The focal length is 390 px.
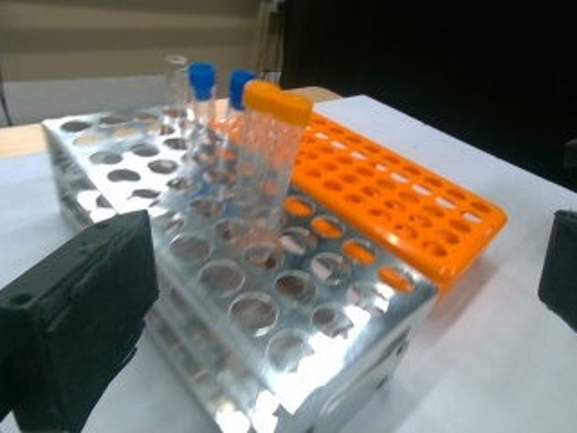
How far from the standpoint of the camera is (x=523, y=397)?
231mm

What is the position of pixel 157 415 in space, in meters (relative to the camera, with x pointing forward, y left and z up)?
(0.192, 0.063, -0.097)

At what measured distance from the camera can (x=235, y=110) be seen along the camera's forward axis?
240mm

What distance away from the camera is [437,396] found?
0.223 metres

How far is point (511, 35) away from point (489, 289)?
967 mm

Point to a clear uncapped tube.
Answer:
[175, 85]

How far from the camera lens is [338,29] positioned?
1.405 m

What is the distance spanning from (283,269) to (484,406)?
0.151 meters

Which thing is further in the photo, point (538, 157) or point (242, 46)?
point (242, 46)

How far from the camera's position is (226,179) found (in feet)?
0.775

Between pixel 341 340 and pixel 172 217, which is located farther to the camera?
pixel 172 217

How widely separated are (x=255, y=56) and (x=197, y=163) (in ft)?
5.688

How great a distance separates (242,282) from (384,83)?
1320 mm

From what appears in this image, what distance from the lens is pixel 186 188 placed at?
222 mm

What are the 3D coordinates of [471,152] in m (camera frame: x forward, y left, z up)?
(0.538, -0.258, 0.090)

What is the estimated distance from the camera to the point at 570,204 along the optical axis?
45.7 centimetres

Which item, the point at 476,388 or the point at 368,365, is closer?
the point at 368,365

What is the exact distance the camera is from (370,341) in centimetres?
15.6
